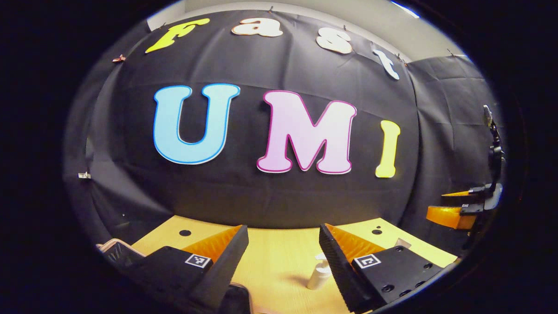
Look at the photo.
Question: What's the camera's distance to the surface at (318, 129)? Give it in mm. No need to be exact.
Answer: Roughly 515mm.

Question: Distance, the surface at (324, 98) to the surface at (204, 69)? Give it in mm. No need to be exact.
Answer: Looks like 490mm.

Question: What depth does the camera see the surface at (370, 137) at? Give it in mm. No need to be exact.
Answer: The depth is 566mm.

Question: The surface at (324, 98) — depth? Give it in mm. No need to be exact.
Answer: Around 515mm.

Question: What's the z-distance of the surface at (368, 232) from the camera? Give it in mm. No need to be exact.
Answer: That's 532mm.

Question: Give me the direct distance from the surface at (318, 129) to the surface at (412, 119). Give it in mm. No need to be exact.
Answer: I'd say 700mm.

Question: Compare the depth of the surface at (412, 119) and the surface at (235, 187). Which is farther?
Answer: The farther one is the surface at (412, 119).

Question: What's the spatial distance between the surface at (368, 232) and the surface at (370, 137)? Give it in mm. No need to be exact.
Answer: They're about 513mm apart.

